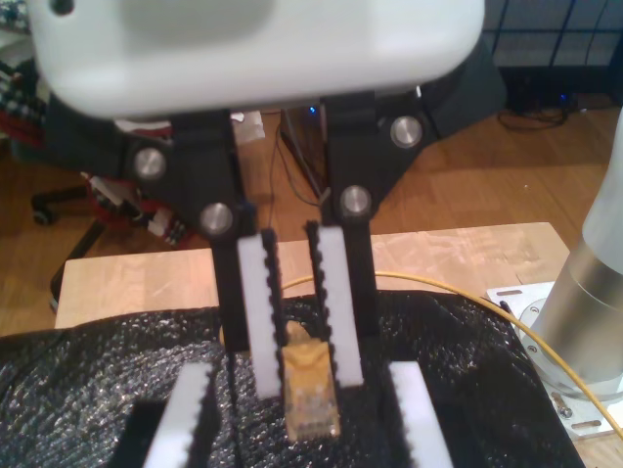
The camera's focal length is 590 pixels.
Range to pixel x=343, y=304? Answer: Looks like 5.6 inches.
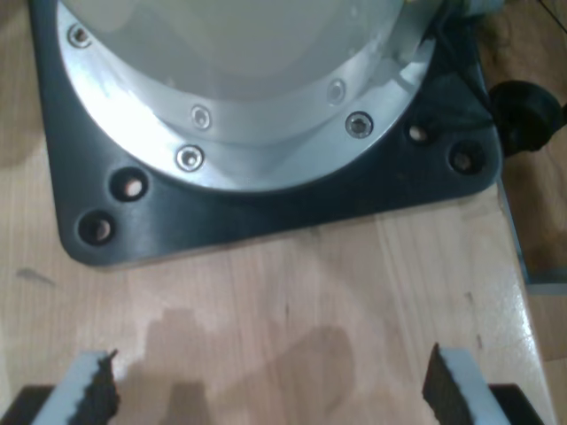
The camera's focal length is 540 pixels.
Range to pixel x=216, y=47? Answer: Looks like 4.3 inches.
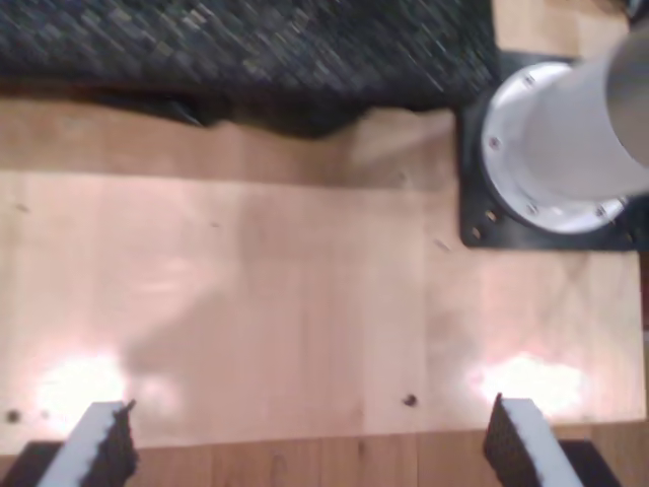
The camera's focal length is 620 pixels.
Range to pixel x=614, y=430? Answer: Looks like 17.4 inches.
